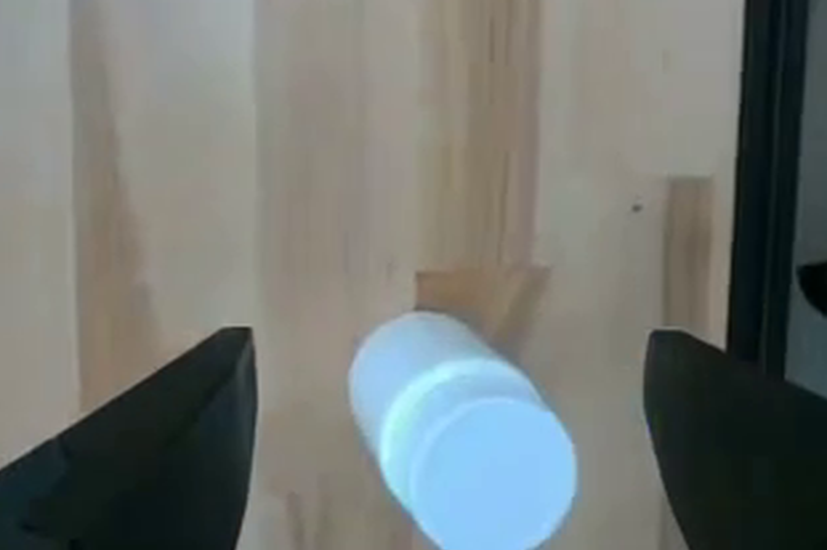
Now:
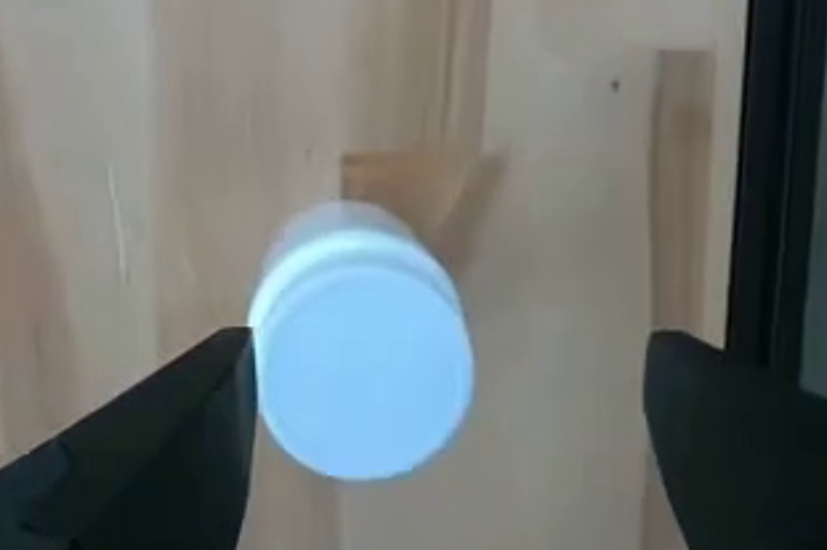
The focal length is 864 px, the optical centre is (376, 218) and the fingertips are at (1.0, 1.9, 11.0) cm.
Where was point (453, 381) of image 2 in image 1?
[552, 472]
